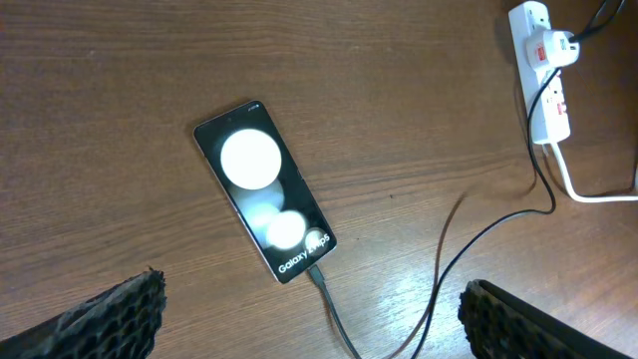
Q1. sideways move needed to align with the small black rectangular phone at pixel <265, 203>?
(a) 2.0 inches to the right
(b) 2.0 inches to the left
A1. b

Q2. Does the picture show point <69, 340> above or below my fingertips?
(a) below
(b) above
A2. a

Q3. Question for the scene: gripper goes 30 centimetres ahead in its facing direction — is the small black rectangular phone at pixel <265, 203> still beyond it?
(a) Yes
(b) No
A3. b

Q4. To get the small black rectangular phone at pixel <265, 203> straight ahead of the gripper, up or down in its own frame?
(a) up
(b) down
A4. b

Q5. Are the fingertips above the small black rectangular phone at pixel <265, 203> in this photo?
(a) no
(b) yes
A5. a

